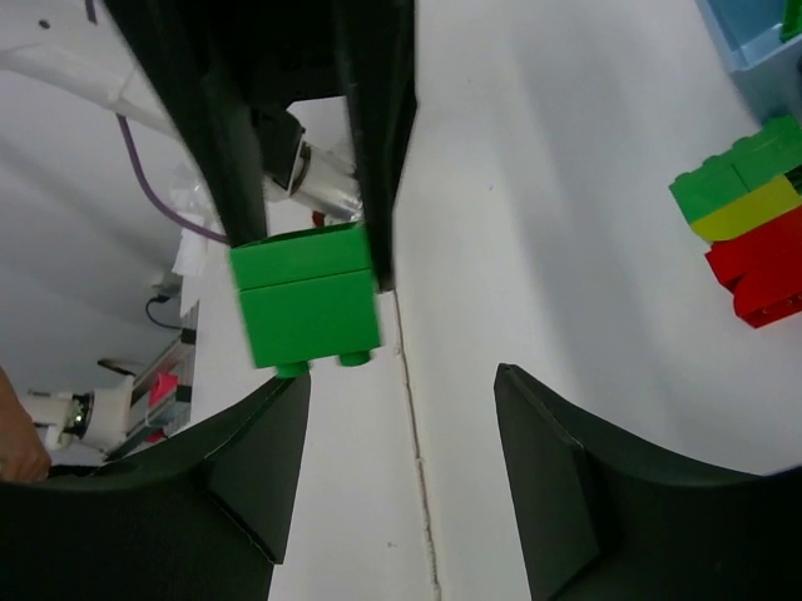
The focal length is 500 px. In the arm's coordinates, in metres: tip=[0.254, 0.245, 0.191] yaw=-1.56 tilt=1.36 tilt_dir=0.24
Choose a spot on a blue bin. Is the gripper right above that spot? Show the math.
Blue bin: pixel (744, 28)
Spot straight below the gripper: (401, 378)
Error right in the image ≈ 0.100 m
Error up in the image ≈ 0.219 m
Image right, in the arm's axes = (cos(yaw), sin(yaw)) = (cos(-1.56), sin(-1.56)) = (0.011, -1.000)
Image up, in the arm's axes = (-sin(yaw), cos(yaw)) = (1.000, 0.011)
Move = error right × image right + error up × image up = 0.100 × (0.011, -1.000) + 0.219 × (1.000, 0.011) = (0.220, -0.098) m
New position = tip + move = (0.254, 0.245) + (0.220, -0.098) = (0.474, 0.147) m
Distance to move = √(0.220² + (-0.098)²) = 0.241 m
Lined up (within 0.02 m)? 0.241 ≥ 0.02, so no
